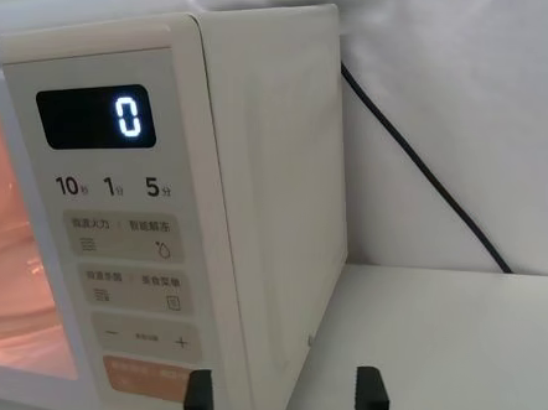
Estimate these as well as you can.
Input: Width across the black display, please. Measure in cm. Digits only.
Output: 2.4
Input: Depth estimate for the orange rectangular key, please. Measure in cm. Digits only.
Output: 24.1
